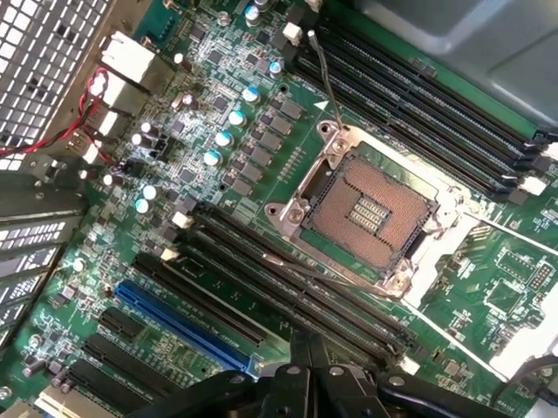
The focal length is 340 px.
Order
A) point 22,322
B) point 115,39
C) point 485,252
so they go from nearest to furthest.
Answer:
point 115,39 → point 485,252 → point 22,322

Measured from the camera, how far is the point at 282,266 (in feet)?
0.662

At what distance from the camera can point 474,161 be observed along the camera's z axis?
18.7 cm

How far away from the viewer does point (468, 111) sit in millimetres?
185

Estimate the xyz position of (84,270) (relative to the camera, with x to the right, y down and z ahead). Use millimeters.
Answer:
(-121, 36, 212)

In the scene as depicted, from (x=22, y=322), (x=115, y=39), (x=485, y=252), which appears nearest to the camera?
(x=115, y=39)

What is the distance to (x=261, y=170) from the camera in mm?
196

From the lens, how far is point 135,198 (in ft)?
0.678

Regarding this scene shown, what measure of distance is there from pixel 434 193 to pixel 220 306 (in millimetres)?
139

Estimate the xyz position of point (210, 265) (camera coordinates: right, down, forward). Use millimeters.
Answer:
(-39, 30, 200)

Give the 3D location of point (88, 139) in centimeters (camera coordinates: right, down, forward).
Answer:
(-10.5, -4.1, 18.9)

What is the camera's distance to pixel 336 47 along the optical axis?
18.8 centimetres

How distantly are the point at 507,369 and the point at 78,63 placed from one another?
0.802 feet

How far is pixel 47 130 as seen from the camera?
0.557 feet

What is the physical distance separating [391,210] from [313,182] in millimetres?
47

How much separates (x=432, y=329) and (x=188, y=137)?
18.3 cm

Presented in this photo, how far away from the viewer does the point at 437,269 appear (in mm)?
189

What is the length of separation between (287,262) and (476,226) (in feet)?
0.342

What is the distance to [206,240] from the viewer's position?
0.202m

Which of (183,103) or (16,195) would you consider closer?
(16,195)

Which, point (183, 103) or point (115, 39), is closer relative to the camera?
point (115, 39)

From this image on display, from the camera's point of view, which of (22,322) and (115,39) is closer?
(115,39)

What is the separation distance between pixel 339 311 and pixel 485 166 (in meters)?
0.115
